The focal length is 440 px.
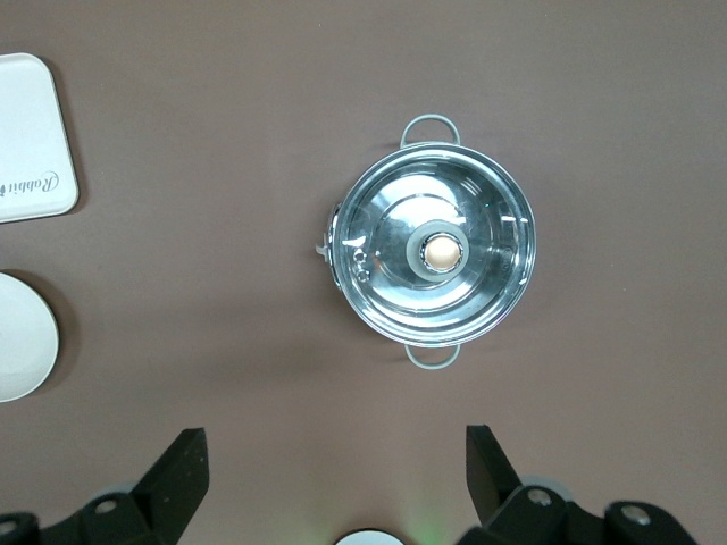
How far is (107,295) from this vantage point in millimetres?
657

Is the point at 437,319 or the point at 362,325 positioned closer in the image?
the point at 437,319

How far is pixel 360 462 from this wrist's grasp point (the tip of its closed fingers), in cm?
58.8

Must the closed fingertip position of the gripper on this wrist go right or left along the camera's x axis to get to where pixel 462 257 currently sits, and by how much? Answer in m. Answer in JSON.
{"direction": "right", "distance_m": 0.125}

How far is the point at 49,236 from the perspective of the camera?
643 mm

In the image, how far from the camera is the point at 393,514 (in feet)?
2.34

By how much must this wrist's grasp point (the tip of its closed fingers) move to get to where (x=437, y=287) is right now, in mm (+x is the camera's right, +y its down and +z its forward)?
(111, -41, 451)

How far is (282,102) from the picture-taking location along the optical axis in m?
0.62

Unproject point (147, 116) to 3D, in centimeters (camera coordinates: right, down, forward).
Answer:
(-31.1, -22.4, 61.9)

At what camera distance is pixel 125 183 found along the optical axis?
632 mm

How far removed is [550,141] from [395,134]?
0.22 m

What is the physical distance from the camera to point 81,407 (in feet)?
2.24

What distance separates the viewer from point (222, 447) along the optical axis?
2.279 ft

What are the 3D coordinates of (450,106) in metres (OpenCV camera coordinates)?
(0.119, -0.238, 0.620)

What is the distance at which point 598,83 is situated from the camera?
2.021ft

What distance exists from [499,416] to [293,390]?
12.80 inches

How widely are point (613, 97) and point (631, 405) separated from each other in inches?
18.52

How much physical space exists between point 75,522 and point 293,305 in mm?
564

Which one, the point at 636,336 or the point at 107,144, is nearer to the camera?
the point at 107,144

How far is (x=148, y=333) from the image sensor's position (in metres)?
0.67

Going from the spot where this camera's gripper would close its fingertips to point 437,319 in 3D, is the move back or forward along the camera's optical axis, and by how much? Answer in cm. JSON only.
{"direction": "forward", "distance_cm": 43.5}

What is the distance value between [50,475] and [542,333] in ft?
2.66

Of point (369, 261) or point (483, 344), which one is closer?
point (369, 261)

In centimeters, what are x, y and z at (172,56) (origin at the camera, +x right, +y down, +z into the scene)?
(-27.1, -30.4, 60.7)

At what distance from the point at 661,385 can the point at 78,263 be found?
0.91 metres
